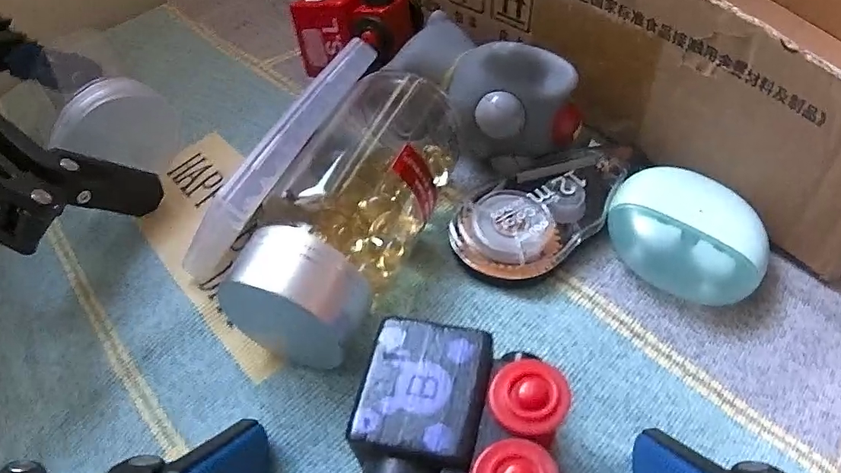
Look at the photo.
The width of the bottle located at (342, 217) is 0.044 m.
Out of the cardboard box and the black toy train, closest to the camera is the black toy train.
